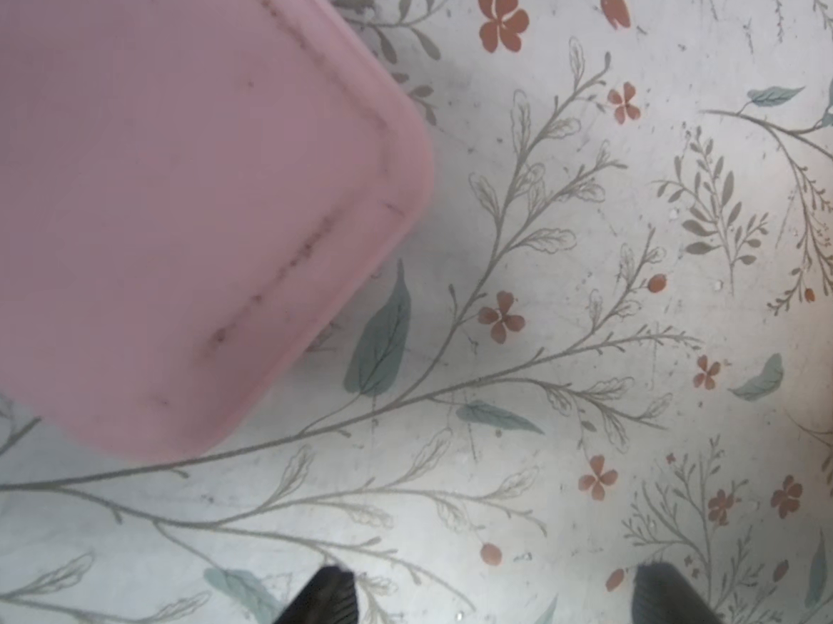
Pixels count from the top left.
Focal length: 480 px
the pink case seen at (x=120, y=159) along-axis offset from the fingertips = 0.023 metres
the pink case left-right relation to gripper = left
